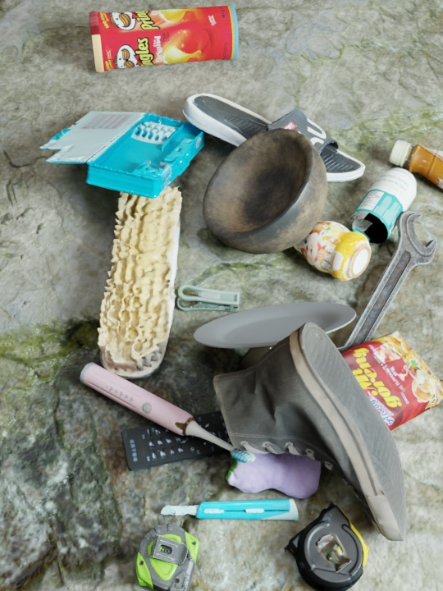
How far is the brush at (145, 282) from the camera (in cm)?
90.8
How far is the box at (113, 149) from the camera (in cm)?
97.7
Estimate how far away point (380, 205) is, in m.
0.944
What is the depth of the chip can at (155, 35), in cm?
112.8
